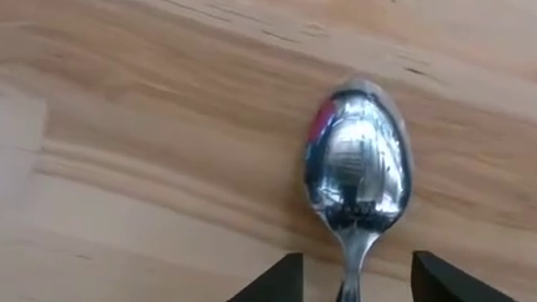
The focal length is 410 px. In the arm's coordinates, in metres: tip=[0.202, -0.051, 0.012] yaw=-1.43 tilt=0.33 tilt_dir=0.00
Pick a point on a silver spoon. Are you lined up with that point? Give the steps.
Silver spoon: pixel (355, 162)
Where the gripper would land: (353, 257)
Offset right in the picture ~ 0.000 m
Offset up in the picture ~ 0.029 m
Picture right, in the arm's axes = (cos(yaw), sin(yaw)) = (cos(-1.43), sin(-1.43)) = (0.140, -0.990)
Picture up, in the arm's axes = (-sin(yaw), cos(yaw)) = (0.990, 0.140)
Move = offset right * picture right + offset up * picture up = 0.000 * (0.140, -0.990) + 0.029 * (0.990, 0.140) = (0.029, 0.004) m
Goal = tip + move = (0.202, -0.051) + (0.029, 0.004) = (0.231, -0.047) m
Length of the move = sqrt(0.029**2 + 0.004**2) = 0.029 m
Lined up (within 0.02 m)? 0.029 >= 0.02, so no
